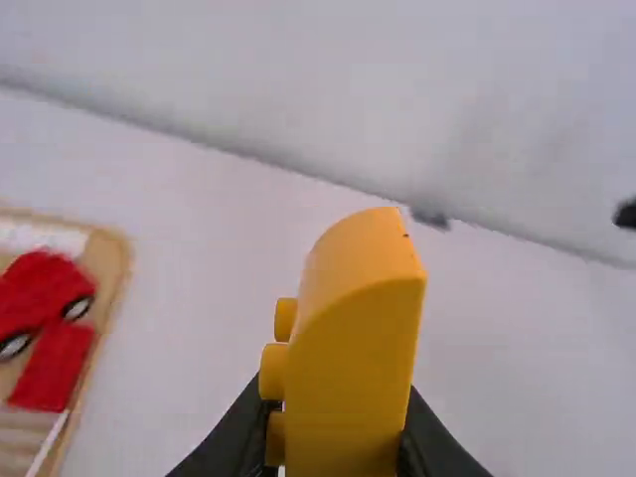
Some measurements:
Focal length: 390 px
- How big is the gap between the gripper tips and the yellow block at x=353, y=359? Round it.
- Approx. 3 cm
